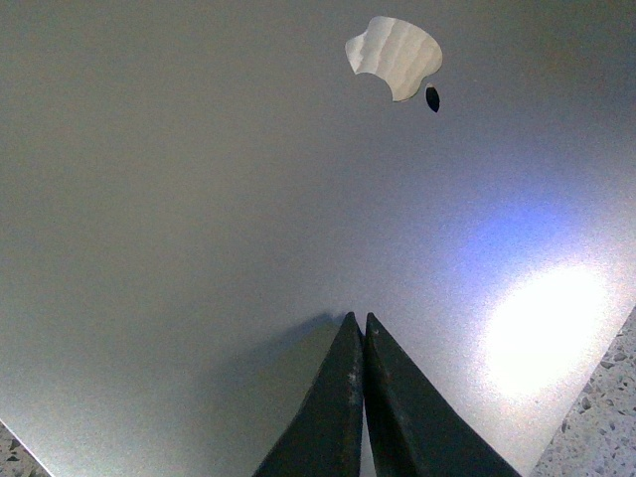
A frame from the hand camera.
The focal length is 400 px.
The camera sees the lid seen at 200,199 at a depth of eleven centimetres.
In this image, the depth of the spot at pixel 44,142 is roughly eleven centimetres.
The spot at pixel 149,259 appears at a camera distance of ten centimetres.
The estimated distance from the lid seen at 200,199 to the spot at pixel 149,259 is two centimetres.
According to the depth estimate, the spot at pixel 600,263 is twelve centimetres from the camera.
